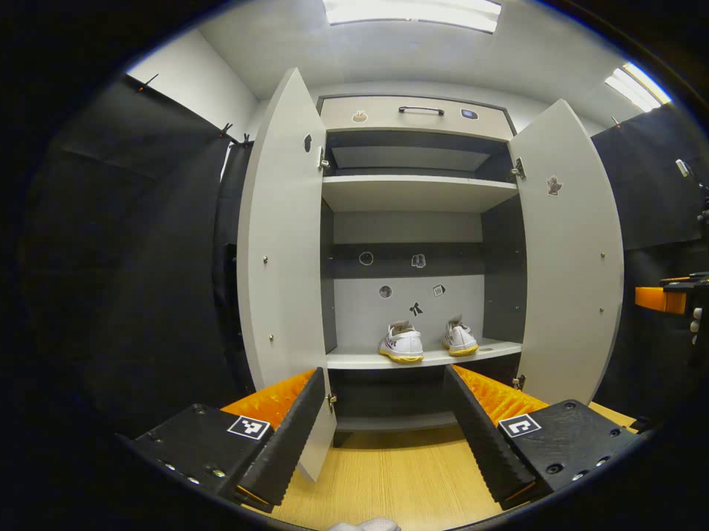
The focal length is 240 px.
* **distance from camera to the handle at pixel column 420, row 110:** 17 inches
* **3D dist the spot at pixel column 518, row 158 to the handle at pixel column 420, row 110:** 11 inches
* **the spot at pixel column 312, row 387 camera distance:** 5 inches
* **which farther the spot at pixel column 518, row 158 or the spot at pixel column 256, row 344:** The spot at pixel column 518, row 158
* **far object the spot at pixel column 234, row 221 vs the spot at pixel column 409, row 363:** The spot at pixel column 234, row 221
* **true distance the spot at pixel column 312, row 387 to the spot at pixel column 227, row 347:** 38 inches
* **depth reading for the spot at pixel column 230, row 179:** 36 inches
